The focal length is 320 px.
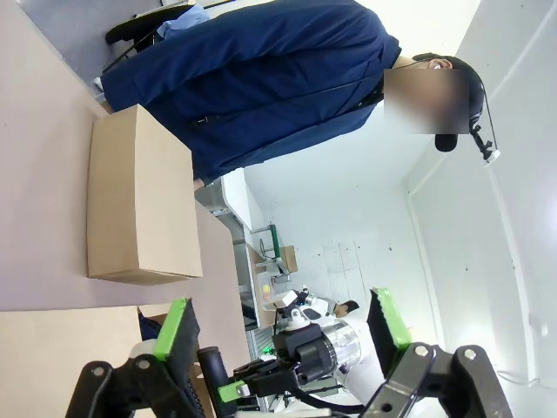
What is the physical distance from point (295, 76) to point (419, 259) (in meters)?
3.333

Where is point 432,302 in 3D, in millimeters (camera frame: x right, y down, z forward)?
(1747, 1010, 3199)

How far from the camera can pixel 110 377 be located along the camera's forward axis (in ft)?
0.283

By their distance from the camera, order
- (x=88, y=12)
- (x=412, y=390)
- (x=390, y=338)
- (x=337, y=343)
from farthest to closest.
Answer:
1. (x=88, y=12)
2. (x=337, y=343)
3. (x=390, y=338)
4. (x=412, y=390)

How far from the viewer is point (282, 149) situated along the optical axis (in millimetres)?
854

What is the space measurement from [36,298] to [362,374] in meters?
0.475

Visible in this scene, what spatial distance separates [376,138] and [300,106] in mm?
2468

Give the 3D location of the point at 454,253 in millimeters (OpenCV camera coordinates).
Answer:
(1725, 393, 2741)

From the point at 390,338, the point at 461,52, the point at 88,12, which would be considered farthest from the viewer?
the point at 461,52

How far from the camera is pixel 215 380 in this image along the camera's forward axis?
0.387m

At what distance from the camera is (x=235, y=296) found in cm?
110.1

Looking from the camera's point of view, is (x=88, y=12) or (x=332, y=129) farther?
(x=88, y=12)

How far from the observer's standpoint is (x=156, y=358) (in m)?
0.097

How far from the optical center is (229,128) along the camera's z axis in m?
0.744

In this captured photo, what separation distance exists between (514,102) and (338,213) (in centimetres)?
243.3

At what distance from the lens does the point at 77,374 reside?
218 millimetres

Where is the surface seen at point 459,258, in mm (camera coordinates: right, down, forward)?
(1728, 426, 2659)

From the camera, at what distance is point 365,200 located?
12.391 ft

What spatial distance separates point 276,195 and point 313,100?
10.081 ft

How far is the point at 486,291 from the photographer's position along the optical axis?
221.6 centimetres

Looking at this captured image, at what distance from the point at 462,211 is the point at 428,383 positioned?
2.932 m

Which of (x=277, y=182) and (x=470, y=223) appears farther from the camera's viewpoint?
(x=277, y=182)

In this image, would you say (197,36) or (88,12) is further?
(88,12)
